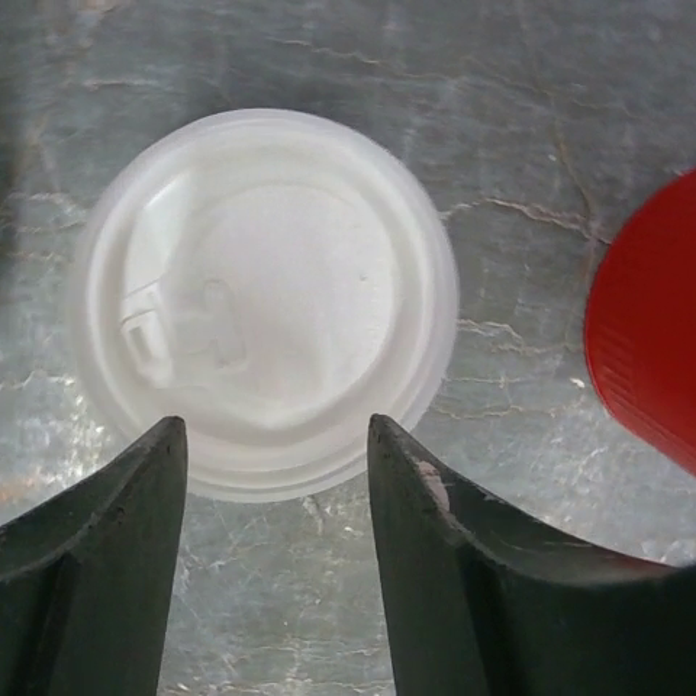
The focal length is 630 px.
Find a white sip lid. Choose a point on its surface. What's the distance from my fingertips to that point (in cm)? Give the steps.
Where the fingertips would meet: pixel (274, 428), depth ≈ 14.9 cm
White sip lid: pixel (266, 268), depth ≈ 14.9 cm
Forward = object depth - fingertip depth = 14.9 - 14.9 = 0.0 cm
Right of the fingertips ≈ -0.2 cm
Down from the fingertips ≈ -3.8 cm
Distance = √(forward² + right² + down²) = √(0.0² + (-0.2)² + (-3.8)²) = 3.8 cm
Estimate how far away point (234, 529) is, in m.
0.230
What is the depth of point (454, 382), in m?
0.216
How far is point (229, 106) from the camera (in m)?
0.186
